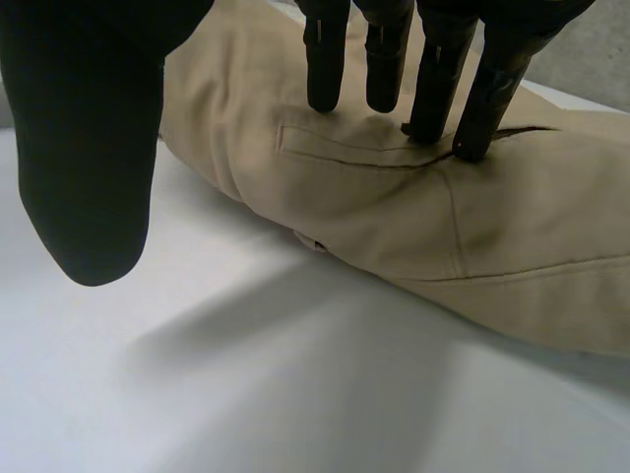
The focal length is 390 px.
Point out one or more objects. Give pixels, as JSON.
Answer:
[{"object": "cloth", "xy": [414, 218]}]

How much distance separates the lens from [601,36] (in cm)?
51.3

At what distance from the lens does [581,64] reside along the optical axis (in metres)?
0.54
